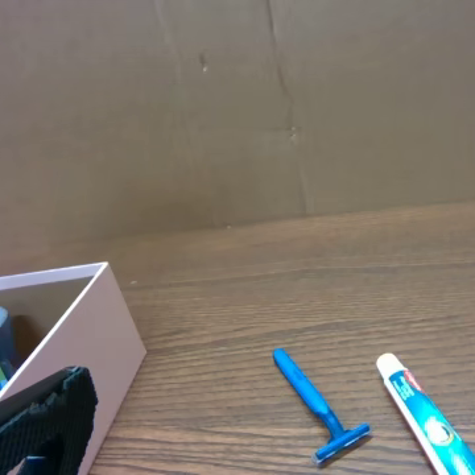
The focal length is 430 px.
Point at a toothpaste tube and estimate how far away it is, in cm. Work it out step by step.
Pixel: (449, 454)
Edge pixels: (413, 431), (439, 410)
Size in pixels = sqrt((439 - 413)^2 + (431 - 410)^2) = 33 px
True size: about 2.1 cm
Depth = focal length * true size / size in pixels = 430 * 2.1 / 33 = 27.4 cm
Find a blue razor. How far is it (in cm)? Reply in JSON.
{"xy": [343, 437], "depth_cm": 28.3}
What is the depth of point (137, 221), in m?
0.686
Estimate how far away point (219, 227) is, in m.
0.668
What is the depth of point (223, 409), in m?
0.337
